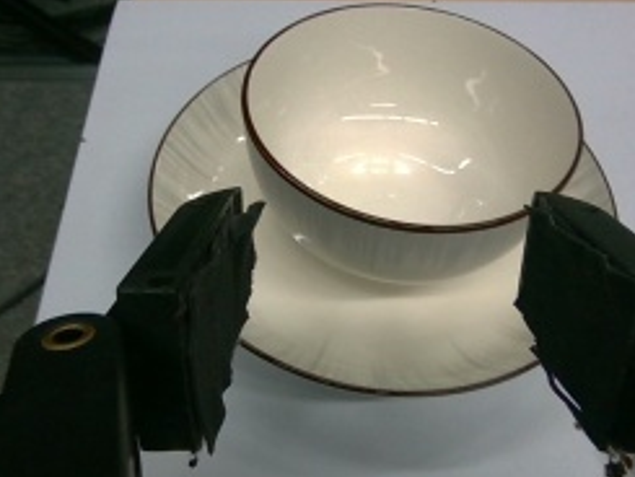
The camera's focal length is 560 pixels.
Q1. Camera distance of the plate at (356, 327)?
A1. About 8.2 in

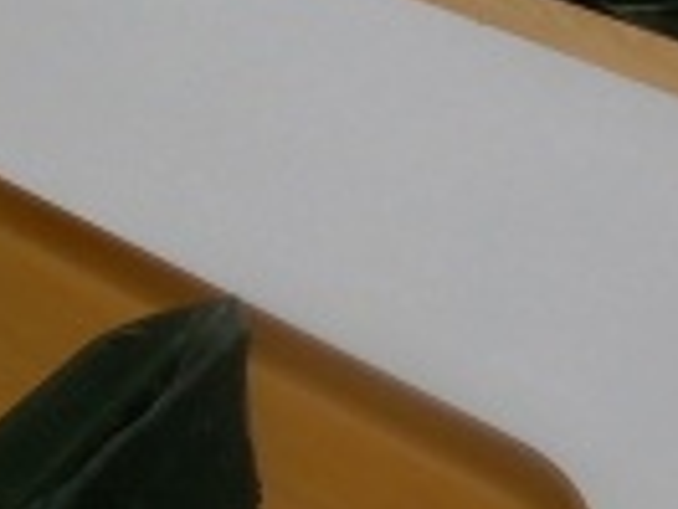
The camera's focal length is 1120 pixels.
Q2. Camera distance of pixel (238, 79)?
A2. About 16.8 in

